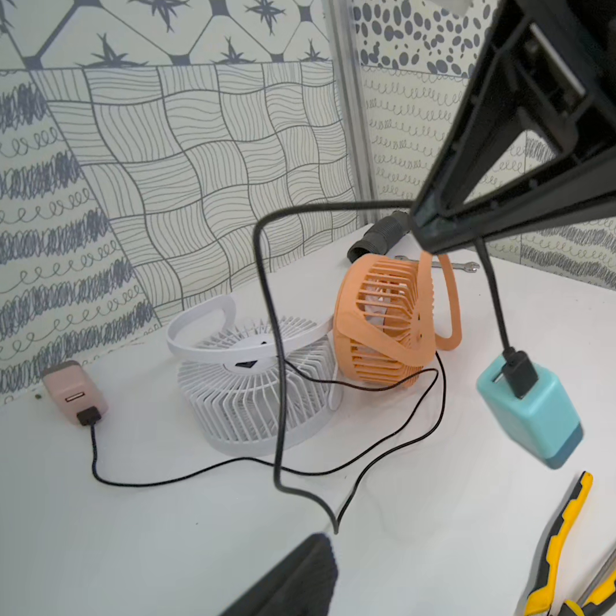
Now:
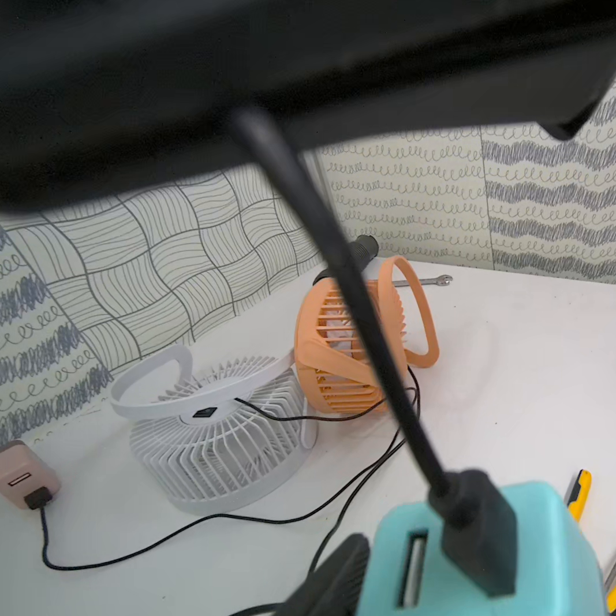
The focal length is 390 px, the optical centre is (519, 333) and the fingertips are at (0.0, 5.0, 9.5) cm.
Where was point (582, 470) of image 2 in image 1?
[585, 472]
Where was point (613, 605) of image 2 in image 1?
[598, 599]
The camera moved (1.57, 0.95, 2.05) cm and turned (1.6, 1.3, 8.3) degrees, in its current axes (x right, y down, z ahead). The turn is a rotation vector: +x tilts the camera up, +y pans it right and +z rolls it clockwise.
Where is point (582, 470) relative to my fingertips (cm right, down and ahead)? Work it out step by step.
Same point in image 1: (585, 472)
Lens distortion: small, but non-square pixels can throw off triangulation
Depth by eye ≈ 33.1 cm
Right of the camera ≈ 5.3 cm
Down from the camera ≈ 10.9 cm
Offset = (right, down, depth) - fingertips = (5.3, 10.9, 33.1) - (0.0, 5.0, 9.5) = (5.3, 5.9, 23.6) cm
Would closing now pinch that exact spot? no
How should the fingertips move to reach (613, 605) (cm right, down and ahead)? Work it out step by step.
Same point in image 1: (598, 599)
Lens distortion: small, but non-square pixels can throw off triangulation
Depth by eye ≈ 24.7 cm
Right of the camera ≈ 6.0 cm
Down from the camera ≈ 16.2 cm
Offset = (right, down, depth) - fingertips = (6.0, 16.2, 24.7) - (0.0, 5.0, 9.5) = (6.0, 11.2, 15.2) cm
Would closing now pinch that exact spot? no
